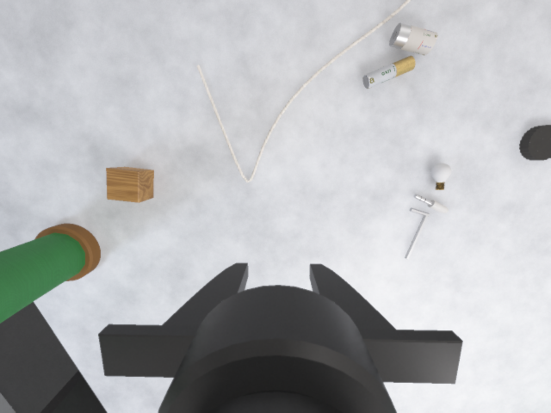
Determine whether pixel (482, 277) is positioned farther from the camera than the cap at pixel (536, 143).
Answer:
yes
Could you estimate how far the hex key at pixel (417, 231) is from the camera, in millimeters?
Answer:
roughly 370 mm
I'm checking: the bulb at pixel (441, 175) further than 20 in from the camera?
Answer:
no
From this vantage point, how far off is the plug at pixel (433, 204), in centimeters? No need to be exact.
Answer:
roughly 35 cm
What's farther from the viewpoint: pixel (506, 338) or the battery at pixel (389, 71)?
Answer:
pixel (506, 338)
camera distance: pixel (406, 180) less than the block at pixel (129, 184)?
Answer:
no
